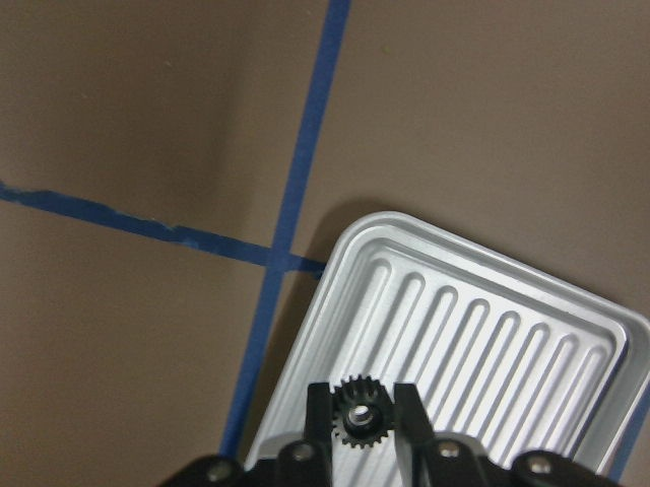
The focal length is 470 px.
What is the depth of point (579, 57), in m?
0.240
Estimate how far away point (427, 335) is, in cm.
25.7
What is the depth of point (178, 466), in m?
0.255
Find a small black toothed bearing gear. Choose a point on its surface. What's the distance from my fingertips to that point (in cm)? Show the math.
Where the fingertips would meet: pixel (361, 413), depth: about 16.0 cm
Small black toothed bearing gear: pixel (362, 401), depth: about 15.9 cm
Forward = object depth - fingertip depth = 15.9 - 16.0 = -0.1 cm
Right of the fingertips: about 0.0 cm
Down from the fingertips: about -0.5 cm
Distance = sqrt(forward^2 + right^2 + down^2) = sqrt((-0.1)^2 + 0.0^2 + (-0.5)^2) = 0.5 cm
